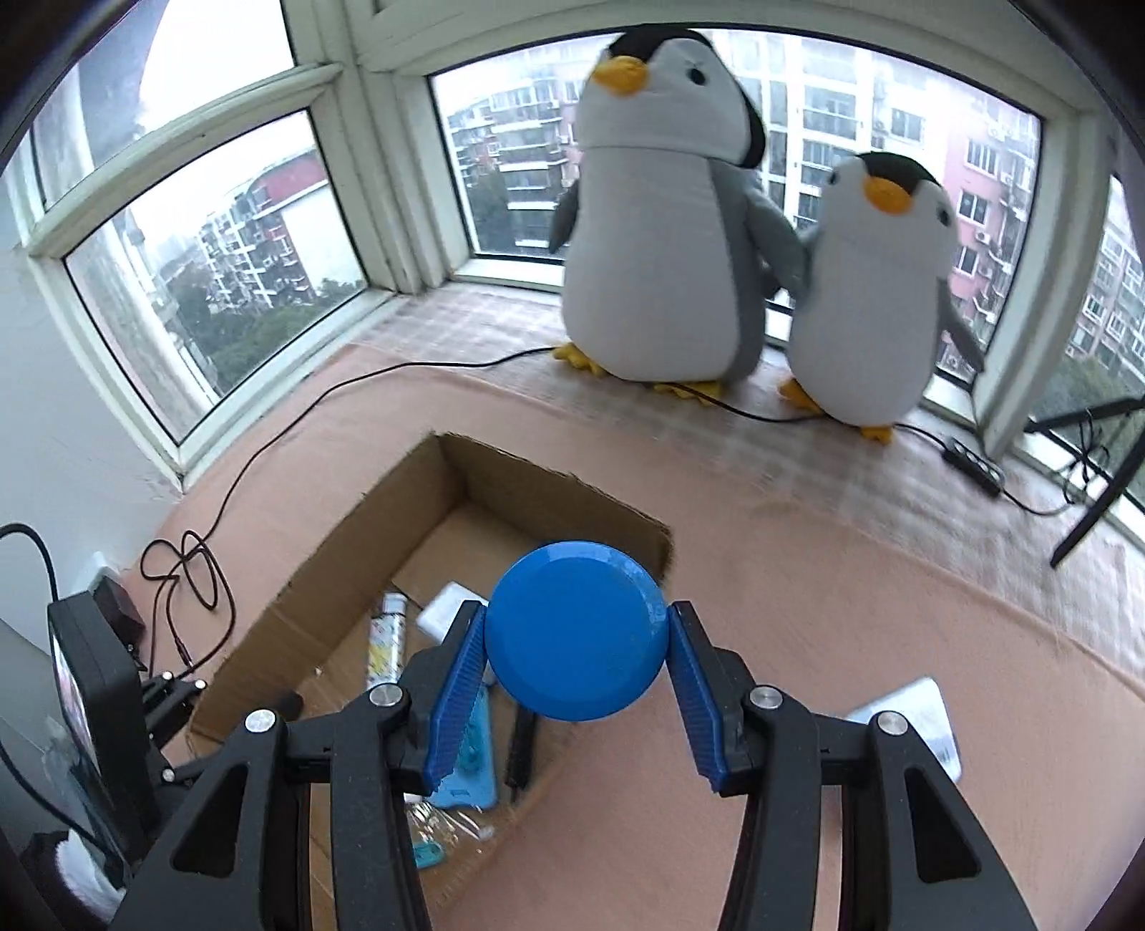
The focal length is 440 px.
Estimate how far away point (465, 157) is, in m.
0.429
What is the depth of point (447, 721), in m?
0.076
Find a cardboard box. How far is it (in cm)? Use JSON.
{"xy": [459, 508], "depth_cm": 29.7}
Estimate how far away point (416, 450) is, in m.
0.254
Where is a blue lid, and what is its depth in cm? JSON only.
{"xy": [574, 621], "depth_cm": 10.8}
